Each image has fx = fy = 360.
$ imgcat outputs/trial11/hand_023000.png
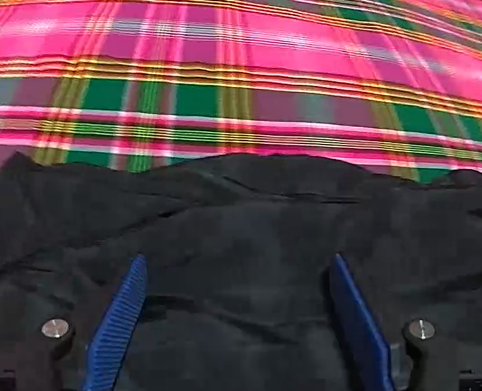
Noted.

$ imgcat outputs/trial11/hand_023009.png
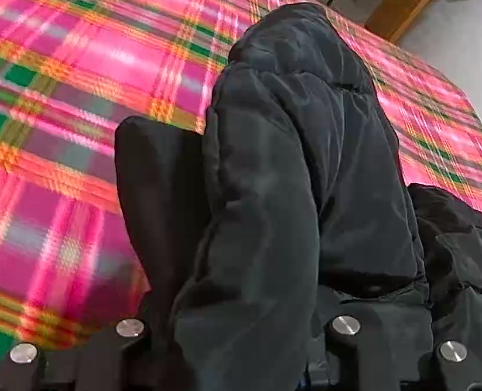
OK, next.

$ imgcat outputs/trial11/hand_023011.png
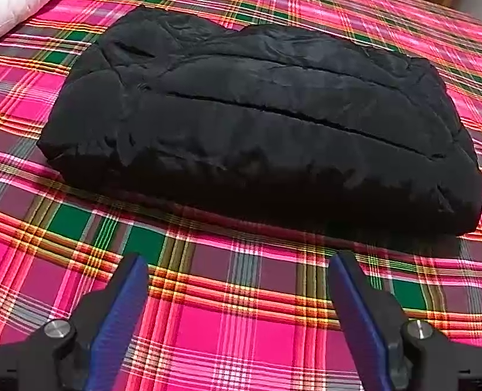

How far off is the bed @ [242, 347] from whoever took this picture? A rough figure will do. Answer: Close to 28 cm.
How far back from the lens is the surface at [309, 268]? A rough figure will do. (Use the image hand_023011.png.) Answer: The surface at [309, 268] sits about 34 cm away.
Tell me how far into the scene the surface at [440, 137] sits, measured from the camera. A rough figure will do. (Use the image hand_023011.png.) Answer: About 37 cm from the camera.
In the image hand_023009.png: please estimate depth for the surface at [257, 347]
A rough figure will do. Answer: That's 7 cm.
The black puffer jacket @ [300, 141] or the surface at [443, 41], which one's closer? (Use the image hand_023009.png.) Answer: The black puffer jacket @ [300, 141] sits closer.
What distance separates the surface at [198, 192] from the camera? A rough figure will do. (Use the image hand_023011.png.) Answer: Roughly 33 cm from the viewpoint.
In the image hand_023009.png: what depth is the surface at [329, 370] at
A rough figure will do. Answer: The surface at [329, 370] sits about 8 cm away.
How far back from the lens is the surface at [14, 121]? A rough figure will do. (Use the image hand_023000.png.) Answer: I'd estimate 23 cm.
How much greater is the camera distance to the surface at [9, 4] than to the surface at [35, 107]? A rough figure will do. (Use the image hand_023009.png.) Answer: Something like 6 cm.
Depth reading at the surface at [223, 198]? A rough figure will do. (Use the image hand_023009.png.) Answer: About 9 cm.
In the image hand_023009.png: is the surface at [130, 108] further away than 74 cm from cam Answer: Nope.
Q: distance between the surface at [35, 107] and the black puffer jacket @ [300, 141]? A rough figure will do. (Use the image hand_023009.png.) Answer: Roughly 32 cm in a straight line.
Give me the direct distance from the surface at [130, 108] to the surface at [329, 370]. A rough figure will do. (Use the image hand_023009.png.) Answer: ~36 cm
